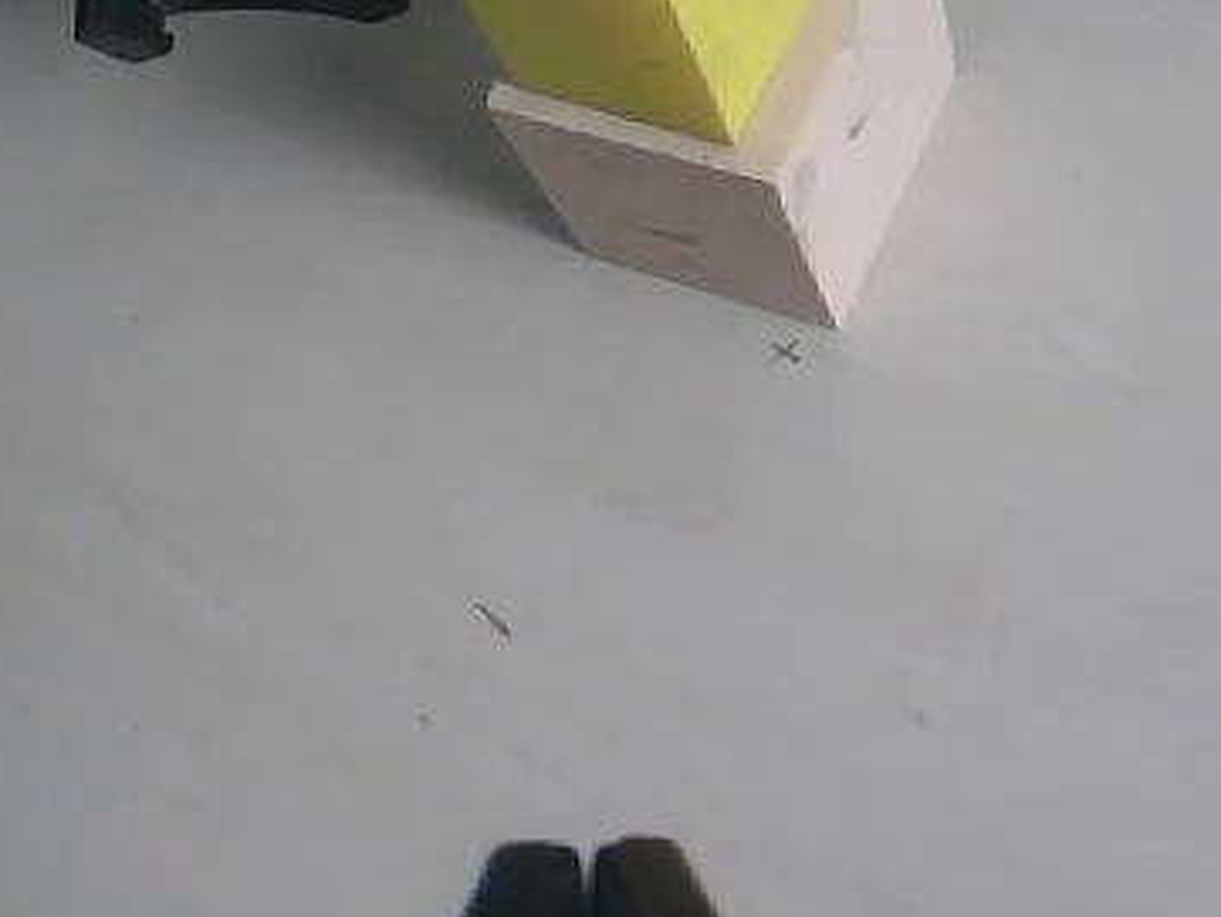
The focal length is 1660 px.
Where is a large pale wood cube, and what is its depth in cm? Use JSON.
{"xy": [769, 221], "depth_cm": 39.6}
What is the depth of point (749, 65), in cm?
36.8
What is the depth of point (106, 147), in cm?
55.8
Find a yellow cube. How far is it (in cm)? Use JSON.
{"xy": [664, 28], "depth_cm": 34.1}
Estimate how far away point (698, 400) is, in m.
0.45
